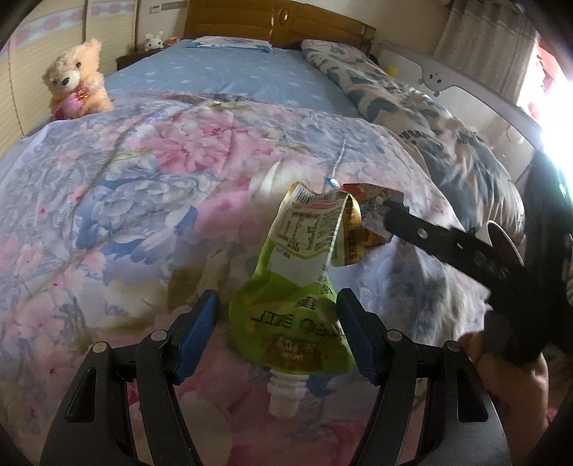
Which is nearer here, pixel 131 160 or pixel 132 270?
pixel 132 270

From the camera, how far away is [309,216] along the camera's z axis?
5.03 inches

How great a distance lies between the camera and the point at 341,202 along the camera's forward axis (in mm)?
125

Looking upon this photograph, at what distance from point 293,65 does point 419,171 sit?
3.792 feet

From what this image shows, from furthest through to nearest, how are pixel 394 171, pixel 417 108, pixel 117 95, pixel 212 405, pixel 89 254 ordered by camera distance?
pixel 417 108, pixel 117 95, pixel 394 171, pixel 89 254, pixel 212 405

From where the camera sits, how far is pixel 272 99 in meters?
0.559

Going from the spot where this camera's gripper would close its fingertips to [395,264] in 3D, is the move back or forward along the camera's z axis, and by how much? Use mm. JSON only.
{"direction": "forward", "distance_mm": 40}

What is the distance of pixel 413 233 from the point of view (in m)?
0.128

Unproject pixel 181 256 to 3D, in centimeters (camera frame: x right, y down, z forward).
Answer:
(-6.4, 1.4, 14.0)

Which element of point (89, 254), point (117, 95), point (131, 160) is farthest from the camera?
point (117, 95)

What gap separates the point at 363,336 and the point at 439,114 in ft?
3.016

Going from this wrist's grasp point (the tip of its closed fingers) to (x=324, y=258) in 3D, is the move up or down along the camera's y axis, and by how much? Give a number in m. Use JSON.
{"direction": "up", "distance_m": 0.023}

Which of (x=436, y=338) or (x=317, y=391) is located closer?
(x=317, y=391)

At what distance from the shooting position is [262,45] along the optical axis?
1.279 metres

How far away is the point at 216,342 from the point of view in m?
0.112

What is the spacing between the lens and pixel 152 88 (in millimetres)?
507

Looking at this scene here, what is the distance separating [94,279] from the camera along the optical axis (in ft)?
0.370

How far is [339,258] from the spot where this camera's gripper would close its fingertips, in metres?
0.045

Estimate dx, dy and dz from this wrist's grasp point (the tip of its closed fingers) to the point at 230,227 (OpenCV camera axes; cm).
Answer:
(-3.4, -4.1, 3.2)

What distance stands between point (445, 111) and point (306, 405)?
3.605 feet

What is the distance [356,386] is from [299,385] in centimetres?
3.8

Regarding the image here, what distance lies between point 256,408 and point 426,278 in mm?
176

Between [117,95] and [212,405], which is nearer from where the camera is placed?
[212,405]

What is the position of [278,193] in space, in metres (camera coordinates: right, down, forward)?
(0.002, -0.037, 0.194)

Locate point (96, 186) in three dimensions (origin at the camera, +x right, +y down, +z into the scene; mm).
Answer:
(-178, -49, 162)

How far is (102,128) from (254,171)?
256 millimetres

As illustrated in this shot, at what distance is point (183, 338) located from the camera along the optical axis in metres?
0.072
